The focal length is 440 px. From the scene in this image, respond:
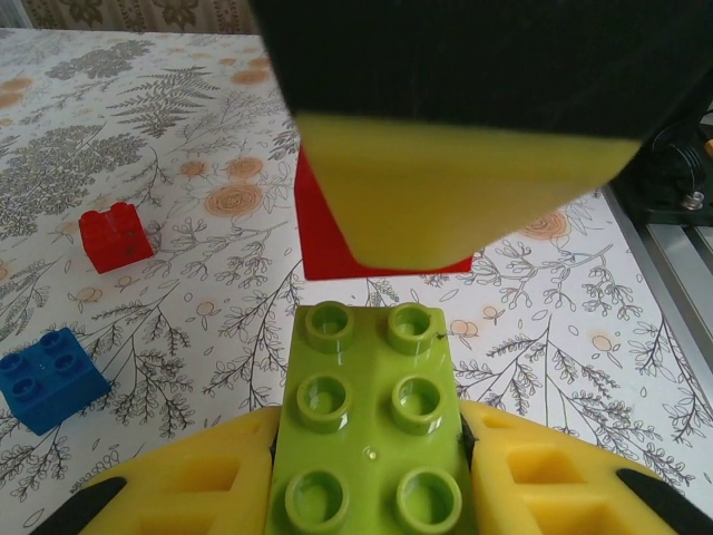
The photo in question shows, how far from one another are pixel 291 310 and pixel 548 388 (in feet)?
0.426

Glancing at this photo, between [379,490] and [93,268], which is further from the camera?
[93,268]

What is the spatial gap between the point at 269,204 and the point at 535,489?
0.261 m

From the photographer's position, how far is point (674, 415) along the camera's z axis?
18.6cm

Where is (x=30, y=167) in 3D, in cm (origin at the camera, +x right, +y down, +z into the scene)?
(-25.3, -7.7, 32.9)

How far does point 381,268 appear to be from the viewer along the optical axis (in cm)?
7.2

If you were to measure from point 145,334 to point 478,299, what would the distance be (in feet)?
0.569

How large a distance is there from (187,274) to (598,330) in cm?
22.3

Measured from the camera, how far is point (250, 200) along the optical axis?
29.8 centimetres

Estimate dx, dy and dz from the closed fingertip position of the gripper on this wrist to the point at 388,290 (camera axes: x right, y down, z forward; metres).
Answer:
(0.013, -0.022, 0.145)

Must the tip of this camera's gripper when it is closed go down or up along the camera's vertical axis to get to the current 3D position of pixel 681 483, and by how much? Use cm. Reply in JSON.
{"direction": "down", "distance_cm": 4.9}

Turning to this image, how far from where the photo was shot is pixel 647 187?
29.0 centimetres

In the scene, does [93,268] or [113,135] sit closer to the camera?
[93,268]

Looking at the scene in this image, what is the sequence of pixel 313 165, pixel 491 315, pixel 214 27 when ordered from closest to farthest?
1. pixel 313 165
2. pixel 491 315
3. pixel 214 27

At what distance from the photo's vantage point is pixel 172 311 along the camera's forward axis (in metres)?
0.228

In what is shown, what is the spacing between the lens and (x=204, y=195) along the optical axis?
302 mm

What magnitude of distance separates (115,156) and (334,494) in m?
0.356

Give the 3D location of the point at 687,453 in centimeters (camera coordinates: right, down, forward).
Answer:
(13.3, 7.5, 17.4)

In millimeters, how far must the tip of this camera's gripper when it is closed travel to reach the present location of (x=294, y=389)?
24

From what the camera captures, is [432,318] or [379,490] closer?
[379,490]

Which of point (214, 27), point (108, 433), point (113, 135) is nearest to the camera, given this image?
point (108, 433)

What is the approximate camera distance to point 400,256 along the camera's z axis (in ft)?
0.219

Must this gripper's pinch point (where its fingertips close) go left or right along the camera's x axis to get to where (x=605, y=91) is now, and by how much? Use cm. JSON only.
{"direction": "right", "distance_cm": 2.0}

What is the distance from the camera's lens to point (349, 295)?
0.771 feet

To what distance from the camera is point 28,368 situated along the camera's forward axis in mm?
182

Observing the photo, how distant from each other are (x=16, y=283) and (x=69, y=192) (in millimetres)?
91

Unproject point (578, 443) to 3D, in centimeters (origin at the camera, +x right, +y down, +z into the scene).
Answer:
(3.6, 2.9, 7.2)
